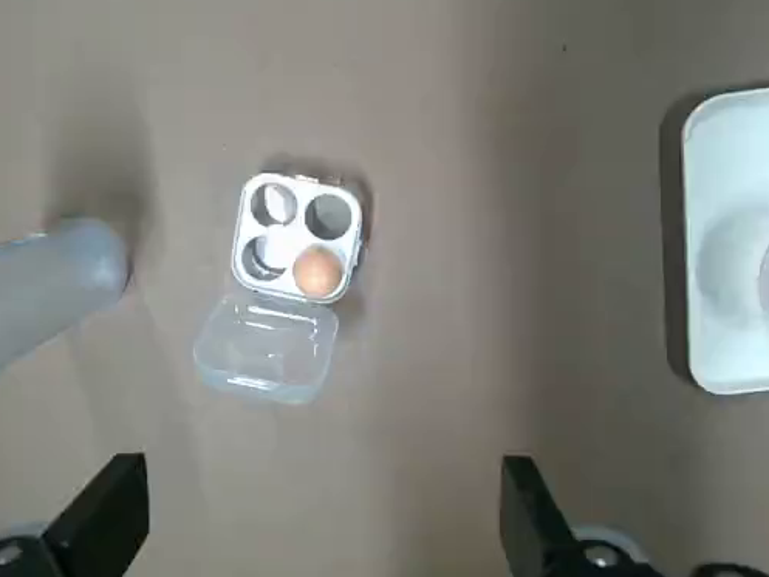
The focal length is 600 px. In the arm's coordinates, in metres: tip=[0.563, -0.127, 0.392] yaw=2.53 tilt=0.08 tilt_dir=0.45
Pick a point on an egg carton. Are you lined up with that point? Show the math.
Egg carton: pixel (287, 214)
Going straight down, the gripper lands at: (374, 242)
Gap right in the image ≈ -0.075 m
Gap up in the image ≈ 0.027 m
Image right, in the arm's axes = (cos(yaw), sin(yaw)) = (cos(2.53), sin(2.53)) = (-0.819, 0.574)
Image up, in the arm's axes = (-sin(yaw), cos(yaw)) = (-0.574, -0.819)
Move = gap right * image right + gap up * image up = -0.075 * (-0.819, 0.574) + 0.027 * (-0.574, -0.819) = (0.046, -0.065) m
Goal = tip + move = (0.563, -0.127) + (0.046, -0.065) = (0.609, -0.192) m
Distance to move = sqrt(0.046^2 + (-0.065)^2) = 0.080 m
Lined up (within 0.02 m)? 0.080 >= 0.02, so no
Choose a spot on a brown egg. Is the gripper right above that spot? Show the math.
Brown egg: pixel (317, 269)
Going straight down, the gripper lands at: (374, 242)
Gap right in the image ≈ -0.045 m
Gap up in the image ≈ -0.016 m
Image right, in the arm's axes = (cos(yaw), sin(yaw)) = (cos(2.53), sin(2.53)) = (-0.819, 0.574)
Image up, in the arm's axes = (-sin(yaw), cos(yaw)) = (-0.574, -0.819)
Move = gap right * image right + gap up * image up = -0.045 * (-0.819, 0.574) + (-0.016) * (-0.574, -0.819) = (0.046, -0.013) m
Goal = tip + move = (0.563, -0.127) + (0.046, -0.013) = (0.609, -0.140) m
Distance to move = sqrt(0.046^2 + (-0.013)^2) = 0.048 m
Lined up (within 0.02 m)? 0.048 >= 0.02, so no
